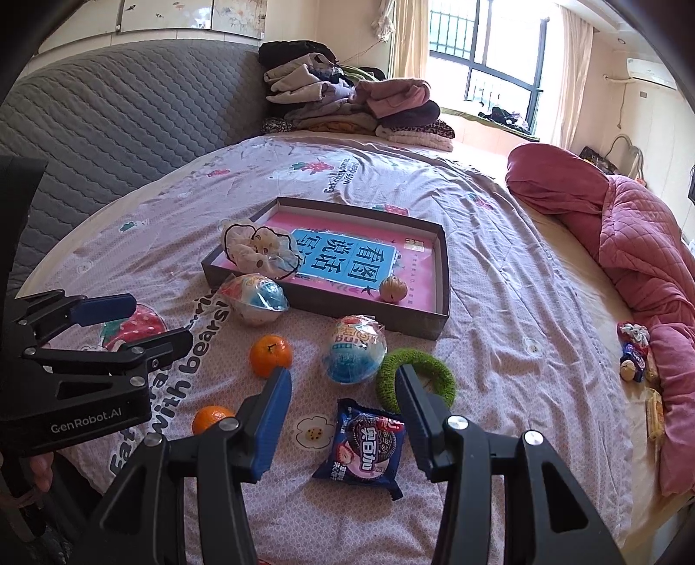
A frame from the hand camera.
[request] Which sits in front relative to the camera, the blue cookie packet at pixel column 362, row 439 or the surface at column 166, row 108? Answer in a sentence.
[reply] Between the surface at column 166, row 108 and the blue cookie packet at pixel column 362, row 439, the nearer to the camera turns out to be the blue cookie packet at pixel column 362, row 439.
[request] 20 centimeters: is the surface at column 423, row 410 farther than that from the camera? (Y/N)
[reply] N.
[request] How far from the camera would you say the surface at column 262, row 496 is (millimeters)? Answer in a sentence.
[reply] The surface at column 262, row 496 appears at a camera distance of 157 millimeters.
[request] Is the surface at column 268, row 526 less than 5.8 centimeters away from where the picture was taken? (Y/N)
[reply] N.
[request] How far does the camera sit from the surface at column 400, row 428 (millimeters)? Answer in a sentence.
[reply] From where the picture was taken, the surface at column 400, row 428 is about 182 millimeters away.
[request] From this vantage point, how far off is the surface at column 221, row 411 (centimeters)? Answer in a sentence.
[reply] The surface at column 221, row 411 lies at roughly 18.6 centimeters from the camera.
